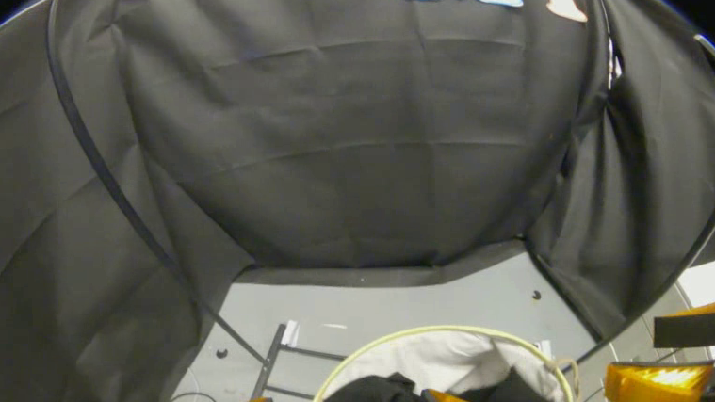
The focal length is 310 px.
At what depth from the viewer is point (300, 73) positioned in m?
0.605

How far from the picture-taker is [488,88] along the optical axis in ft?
1.998

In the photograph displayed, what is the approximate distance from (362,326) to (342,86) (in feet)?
2.326

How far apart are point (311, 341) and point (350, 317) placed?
141 millimetres

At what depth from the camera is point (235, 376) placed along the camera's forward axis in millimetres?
601

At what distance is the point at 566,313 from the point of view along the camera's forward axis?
2.856ft

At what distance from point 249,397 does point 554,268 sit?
1129 mm

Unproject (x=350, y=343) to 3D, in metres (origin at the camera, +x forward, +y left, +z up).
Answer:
(0.732, 0.015, -0.435)

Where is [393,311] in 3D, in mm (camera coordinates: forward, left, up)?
(833, -110, -368)

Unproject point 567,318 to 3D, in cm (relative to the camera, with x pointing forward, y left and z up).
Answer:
(85.4, -81.0, -45.8)

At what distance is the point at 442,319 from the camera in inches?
32.37

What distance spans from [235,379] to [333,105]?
798mm

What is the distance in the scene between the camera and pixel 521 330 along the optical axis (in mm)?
818

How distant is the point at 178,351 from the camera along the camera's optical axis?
0.637m

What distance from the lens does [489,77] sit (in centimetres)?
59.5

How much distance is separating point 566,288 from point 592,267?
5.83 inches

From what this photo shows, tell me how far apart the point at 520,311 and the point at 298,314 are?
756mm

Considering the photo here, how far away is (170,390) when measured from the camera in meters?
0.543
